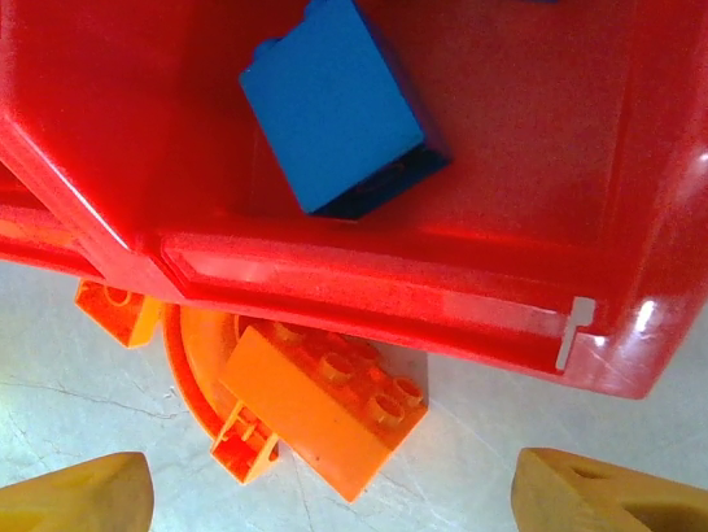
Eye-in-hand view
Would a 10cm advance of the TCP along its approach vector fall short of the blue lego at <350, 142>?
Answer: No
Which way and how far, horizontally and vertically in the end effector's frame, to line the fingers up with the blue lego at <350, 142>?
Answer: 0.4cm right / 5.2cm up
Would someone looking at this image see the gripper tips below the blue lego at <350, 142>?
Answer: Yes
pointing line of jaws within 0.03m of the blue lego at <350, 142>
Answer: No
